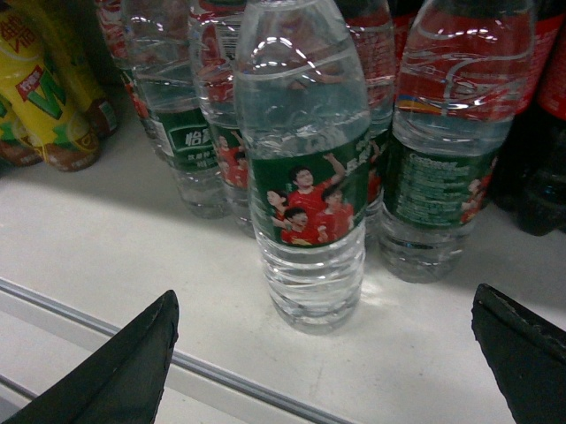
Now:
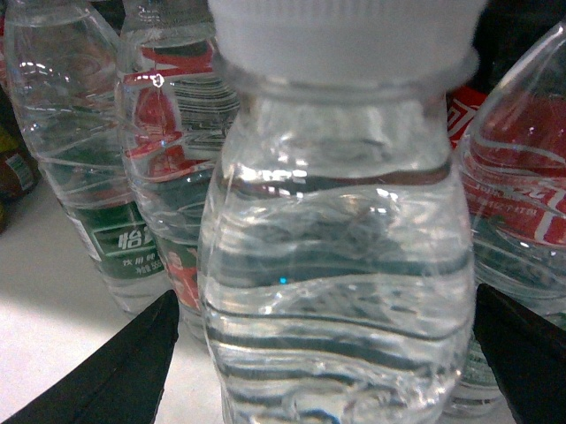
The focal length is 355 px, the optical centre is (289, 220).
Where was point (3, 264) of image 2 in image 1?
[100, 180]
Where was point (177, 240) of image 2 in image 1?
[225, 126]
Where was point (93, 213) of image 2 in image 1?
[170, 116]
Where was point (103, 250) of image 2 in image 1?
[176, 146]
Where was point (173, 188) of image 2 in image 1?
[223, 86]
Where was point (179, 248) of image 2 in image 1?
[226, 132]
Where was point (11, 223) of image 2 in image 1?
[102, 153]
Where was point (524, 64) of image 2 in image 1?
out of view
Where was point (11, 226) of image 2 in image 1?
[103, 155]
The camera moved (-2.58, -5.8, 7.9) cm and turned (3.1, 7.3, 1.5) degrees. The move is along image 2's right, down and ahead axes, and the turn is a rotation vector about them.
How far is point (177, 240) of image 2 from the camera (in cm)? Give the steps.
In image 1: (225, 126)
Lens distortion: small
Without the rotation = (225, 126) rotated by (-3.1, -7.3, -1.5) degrees = (176, 146)
Parallax in y = 146 − 240 = -94 px
Pixels from centre = 146 − 220 = -74 px
Depth = (focal length × move down − pixels from centre × move ahead) / parallax = (355 × (-5.8) − (-74) × 7.9) / (-94) = (-2059 − (-584.6)) / (-94) = -1474.4 / (-94) = 15.7 cm
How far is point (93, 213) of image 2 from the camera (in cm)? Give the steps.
In image 1: (170, 116)
Lens distortion: small
Without the rotation = (170, 116) rotated by (-3.1, -7.3, -1.5) degrees = (117, 135)
Parallax in y = 135 − 213 = -78 px
Pixels from centre = 135 − 220 = -85 px
Depth = (focal length × move down − pixels from centre × move ahead) / parallax = (355 × (-5.8) − (-85) × 7.9) / (-78) = (-2059 − (-671.5)) / (-78) = -1387.5 / (-78) = 17.8 cm
